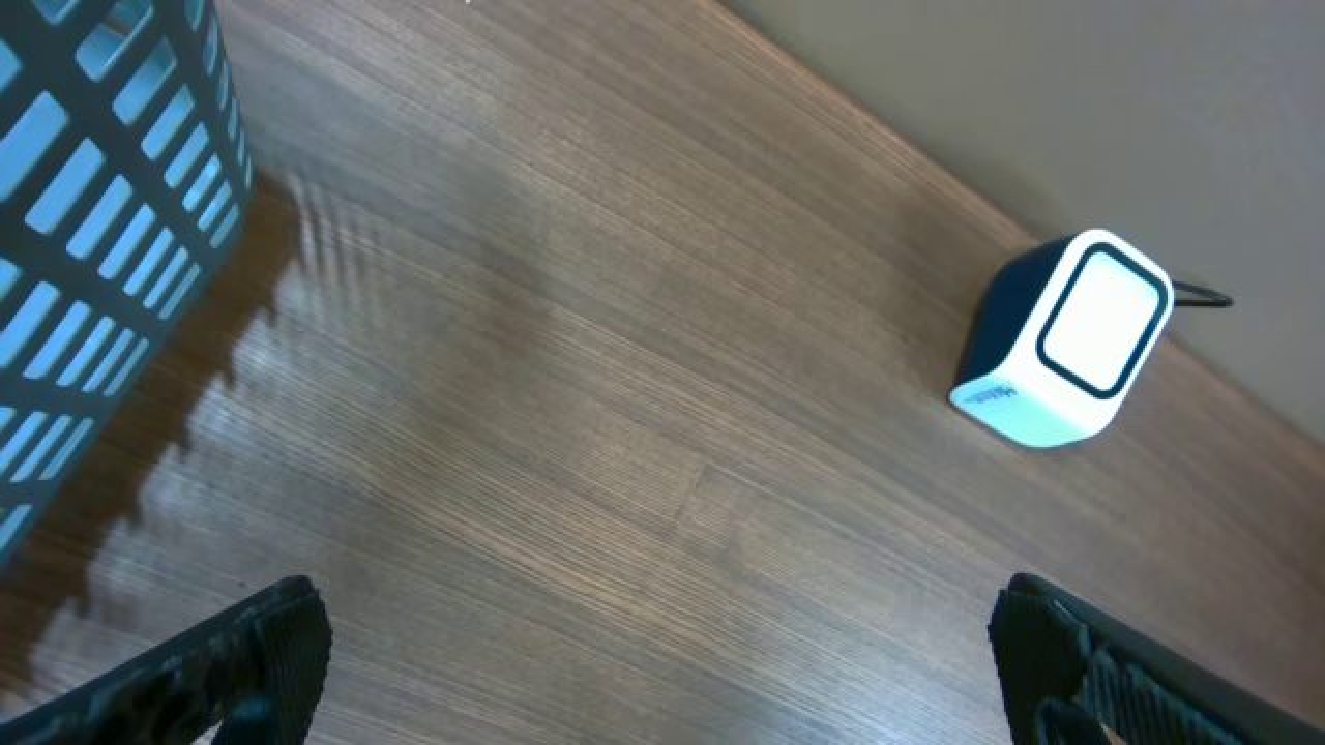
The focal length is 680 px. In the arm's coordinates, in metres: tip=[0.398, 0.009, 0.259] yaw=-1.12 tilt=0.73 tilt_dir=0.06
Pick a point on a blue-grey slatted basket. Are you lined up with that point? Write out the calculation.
Blue-grey slatted basket: pixel (127, 164)
Where the gripper would land if lowered straight down: (495, 540)
Error right in the picture ≈ -0.128 m
Error up in the picture ≈ 0.116 m
Picture right, in the arm's axes = (cos(yaw), sin(yaw)) = (cos(-1.12), sin(-1.12)) = (0.436, -0.900)
Picture up, in the arm's axes = (-sin(yaw), cos(yaw)) = (0.900, 0.436)
Move = error right * picture right + error up * picture up = -0.128 * (0.436, -0.900) + 0.116 * (0.900, 0.436) = (0.049, 0.166) m
Target = tip + move = (0.398, 0.009) + (0.049, 0.166) = (0.447, 0.175) m
Length of the move = sqrt(0.049^2 + 0.166^2) = 0.173 m
Lined up (within 0.02 m)? 0.173 >= 0.02, so no
